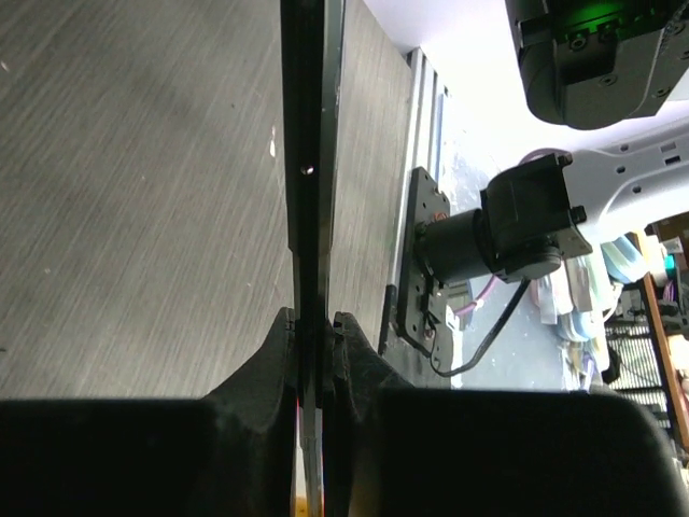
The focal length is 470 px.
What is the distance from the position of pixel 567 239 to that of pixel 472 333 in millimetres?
174

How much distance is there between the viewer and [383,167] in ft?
1.487

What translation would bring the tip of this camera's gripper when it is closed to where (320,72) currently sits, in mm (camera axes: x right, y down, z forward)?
(5, -49, -73)

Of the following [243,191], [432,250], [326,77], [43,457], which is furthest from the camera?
[432,250]

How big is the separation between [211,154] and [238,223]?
0.146 ft

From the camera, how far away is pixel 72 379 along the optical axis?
187 millimetres

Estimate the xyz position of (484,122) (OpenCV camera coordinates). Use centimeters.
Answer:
(20.8, -20.3, 69.8)

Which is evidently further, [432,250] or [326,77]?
[432,250]

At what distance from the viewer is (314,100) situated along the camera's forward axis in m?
0.079

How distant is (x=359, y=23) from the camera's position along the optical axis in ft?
1.611

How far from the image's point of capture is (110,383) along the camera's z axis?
0.198 m

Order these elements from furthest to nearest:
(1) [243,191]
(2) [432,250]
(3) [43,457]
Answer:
(2) [432,250], (1) [243,191], (3) [43,457]

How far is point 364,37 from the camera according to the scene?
49.2 cm

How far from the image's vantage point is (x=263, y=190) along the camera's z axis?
308 mm

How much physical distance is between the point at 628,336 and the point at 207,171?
3782 millimetres

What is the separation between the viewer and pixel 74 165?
20.9cm

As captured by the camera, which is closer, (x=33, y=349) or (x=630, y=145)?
(x=33, y=349)

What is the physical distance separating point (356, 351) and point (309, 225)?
3.1cm

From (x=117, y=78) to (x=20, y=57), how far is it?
0.046 meters

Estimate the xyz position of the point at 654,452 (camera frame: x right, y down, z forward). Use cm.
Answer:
(2.1, 1.3, 3.3)

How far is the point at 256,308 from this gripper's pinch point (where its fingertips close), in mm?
137

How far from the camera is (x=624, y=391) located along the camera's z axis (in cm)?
330.9

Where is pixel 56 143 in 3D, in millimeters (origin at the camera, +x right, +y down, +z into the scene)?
(-131, -52, 205)

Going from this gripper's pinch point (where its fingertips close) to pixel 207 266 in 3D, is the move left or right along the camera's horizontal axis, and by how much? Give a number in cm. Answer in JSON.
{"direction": "left", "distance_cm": 6.8}

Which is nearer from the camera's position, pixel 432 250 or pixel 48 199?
pixel 48 199

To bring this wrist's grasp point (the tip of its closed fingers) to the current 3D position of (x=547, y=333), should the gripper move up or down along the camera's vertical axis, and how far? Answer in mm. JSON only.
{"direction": "down", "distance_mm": 100}

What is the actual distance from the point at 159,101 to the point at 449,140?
0.428 metres
